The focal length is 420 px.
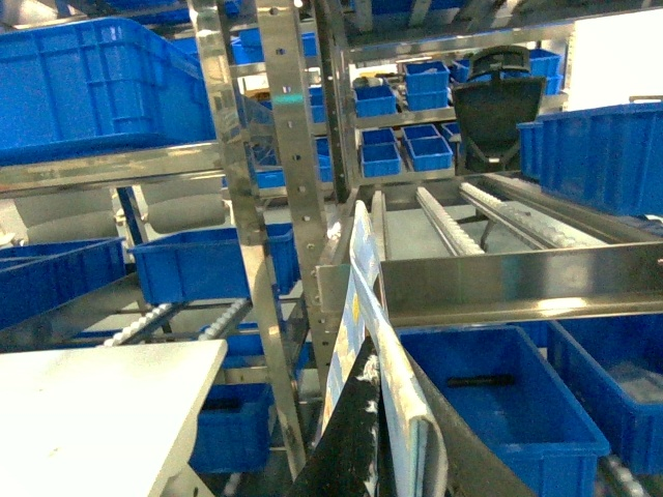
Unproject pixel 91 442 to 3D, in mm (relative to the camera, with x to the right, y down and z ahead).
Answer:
(-340, 248, 558)

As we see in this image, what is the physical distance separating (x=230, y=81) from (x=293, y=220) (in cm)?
22.2

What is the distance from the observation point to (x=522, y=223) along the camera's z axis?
83.0cm

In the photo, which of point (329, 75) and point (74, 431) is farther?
point (329, 75)

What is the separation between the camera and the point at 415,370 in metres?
0.080

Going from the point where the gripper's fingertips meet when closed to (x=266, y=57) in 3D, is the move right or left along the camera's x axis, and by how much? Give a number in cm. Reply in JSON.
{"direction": "left", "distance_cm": 11.6}

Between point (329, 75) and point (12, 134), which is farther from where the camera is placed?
point (329, 75)

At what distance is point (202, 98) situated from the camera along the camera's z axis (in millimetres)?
806

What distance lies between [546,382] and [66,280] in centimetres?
132.1

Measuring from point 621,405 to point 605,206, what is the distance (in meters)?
0.433

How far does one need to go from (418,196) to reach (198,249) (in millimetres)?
680

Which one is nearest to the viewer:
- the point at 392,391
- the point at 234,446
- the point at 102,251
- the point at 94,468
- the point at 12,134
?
the point at 392,391

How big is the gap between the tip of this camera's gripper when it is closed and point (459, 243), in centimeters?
66.5

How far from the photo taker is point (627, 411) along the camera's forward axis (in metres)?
0.839

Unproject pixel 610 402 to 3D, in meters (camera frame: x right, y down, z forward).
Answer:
(0.569, 0.306, 0.889)

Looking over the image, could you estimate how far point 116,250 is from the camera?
4.745ft

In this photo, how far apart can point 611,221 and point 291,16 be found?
580 mm

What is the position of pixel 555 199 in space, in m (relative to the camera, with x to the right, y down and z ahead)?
(0.455, -0.129, 0.897)

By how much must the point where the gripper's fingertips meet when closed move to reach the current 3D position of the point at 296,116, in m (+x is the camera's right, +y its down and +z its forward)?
(-0.077, -0.231, 0.509)

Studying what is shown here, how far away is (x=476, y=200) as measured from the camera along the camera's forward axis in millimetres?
1146

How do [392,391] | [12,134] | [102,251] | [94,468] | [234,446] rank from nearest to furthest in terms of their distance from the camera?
1. [392,391]
2. [94,468]
3. [12,134]
4. [234,446]
5. [102,251]

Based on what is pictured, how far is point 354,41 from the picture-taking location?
117.3cm

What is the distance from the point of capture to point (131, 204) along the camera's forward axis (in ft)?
4.559

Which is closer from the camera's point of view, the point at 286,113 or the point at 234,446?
the point at 286,113

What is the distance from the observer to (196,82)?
0.776 m

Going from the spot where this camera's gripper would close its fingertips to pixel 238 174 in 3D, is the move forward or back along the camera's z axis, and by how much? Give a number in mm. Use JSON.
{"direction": "forward", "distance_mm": 522}

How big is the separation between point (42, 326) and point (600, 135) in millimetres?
1273
